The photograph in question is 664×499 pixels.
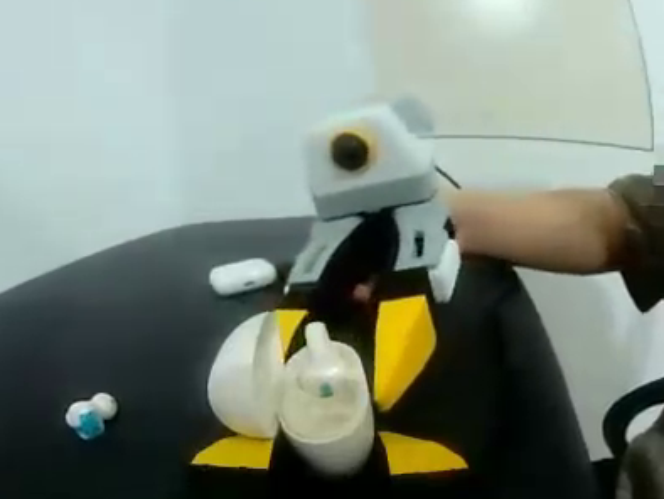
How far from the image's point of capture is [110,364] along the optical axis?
18.8cm

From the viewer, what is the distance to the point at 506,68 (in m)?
0.544

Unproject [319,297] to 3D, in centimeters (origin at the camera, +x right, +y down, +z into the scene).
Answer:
(-0.6, 2.4, 17.7)

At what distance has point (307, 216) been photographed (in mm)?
723

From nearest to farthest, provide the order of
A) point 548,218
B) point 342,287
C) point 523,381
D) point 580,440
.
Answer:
point 580,440, point 523,381, point 342,287, point 548,218

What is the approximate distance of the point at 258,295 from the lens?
0.294 m

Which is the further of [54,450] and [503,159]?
[503,159]

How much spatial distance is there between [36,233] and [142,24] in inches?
20.01

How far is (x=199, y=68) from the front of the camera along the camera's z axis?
2.330ft

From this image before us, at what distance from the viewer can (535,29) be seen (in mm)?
498

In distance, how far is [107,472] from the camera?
0.101 m

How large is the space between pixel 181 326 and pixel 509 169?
1.990ft

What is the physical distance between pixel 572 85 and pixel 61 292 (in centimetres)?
88.8

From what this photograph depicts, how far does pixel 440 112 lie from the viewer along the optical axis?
610 mm

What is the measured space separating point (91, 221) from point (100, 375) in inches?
20.74

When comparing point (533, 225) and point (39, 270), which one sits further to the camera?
point (39, 270)

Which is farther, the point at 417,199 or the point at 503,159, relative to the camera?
the point at 503,159

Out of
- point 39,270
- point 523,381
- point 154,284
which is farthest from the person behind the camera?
point 39,270

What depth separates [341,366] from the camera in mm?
112

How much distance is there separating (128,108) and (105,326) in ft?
1.899

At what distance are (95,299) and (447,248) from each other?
0.347 m

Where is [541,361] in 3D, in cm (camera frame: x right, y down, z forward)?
(11.0, 5.7, 15.6)

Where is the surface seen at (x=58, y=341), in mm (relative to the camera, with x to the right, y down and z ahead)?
(-223, 72, 220)
